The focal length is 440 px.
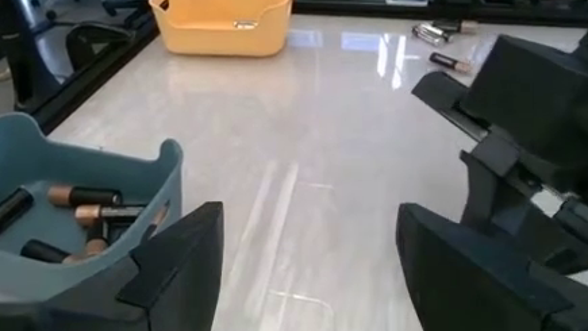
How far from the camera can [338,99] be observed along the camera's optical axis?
402 millimetres

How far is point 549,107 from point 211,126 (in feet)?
0.857

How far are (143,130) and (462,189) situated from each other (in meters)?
0.255

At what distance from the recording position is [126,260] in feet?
0.239

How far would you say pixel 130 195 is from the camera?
0.288 meters

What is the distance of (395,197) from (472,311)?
0.231 metres

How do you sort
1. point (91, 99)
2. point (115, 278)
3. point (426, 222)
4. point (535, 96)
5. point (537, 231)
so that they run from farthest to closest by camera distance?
point (91, 99)
point (537, 231)
point (535, 96)
point (426, 222)
point (115, 278)

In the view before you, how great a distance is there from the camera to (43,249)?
0.252 m

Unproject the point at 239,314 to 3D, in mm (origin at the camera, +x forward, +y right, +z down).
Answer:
(235, -29, 79)

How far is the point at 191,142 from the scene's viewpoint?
0.354 meters

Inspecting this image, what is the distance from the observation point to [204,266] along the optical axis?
0.086 metres

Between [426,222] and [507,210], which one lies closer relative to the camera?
[426,222]

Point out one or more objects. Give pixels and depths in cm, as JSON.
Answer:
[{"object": "blue bin", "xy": [25, 216], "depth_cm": 28.5}]

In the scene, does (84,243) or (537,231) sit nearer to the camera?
(537,231)

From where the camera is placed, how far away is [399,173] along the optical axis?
32.1 cm

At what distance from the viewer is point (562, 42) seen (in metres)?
0.477

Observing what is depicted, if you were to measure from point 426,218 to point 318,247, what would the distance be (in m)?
0.179

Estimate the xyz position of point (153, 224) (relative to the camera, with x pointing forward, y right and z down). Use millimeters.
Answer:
(220, -72, 30)
